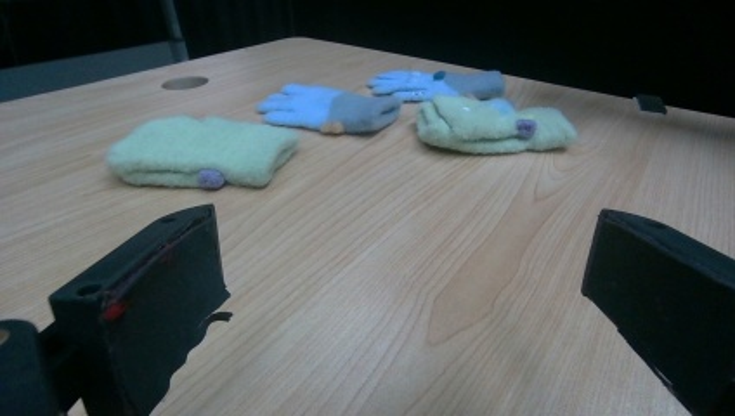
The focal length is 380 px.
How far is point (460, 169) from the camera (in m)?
0.261
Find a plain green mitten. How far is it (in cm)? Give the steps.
Location: (182, 151)
Endpoints: (111, 148), (290, 156)
Apparent size = √((290 − 111)² + (156 − 148)²) = 179 px
True size ≈ 11.3 cm
Depth = focal length × true size ÷ apparent size = 380 × 11.3 ÷ 179 = 24.0 cm
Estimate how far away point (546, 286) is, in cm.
17.4
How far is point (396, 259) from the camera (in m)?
0.188
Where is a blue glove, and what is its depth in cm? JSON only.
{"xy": [323, 108], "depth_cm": 32.6}
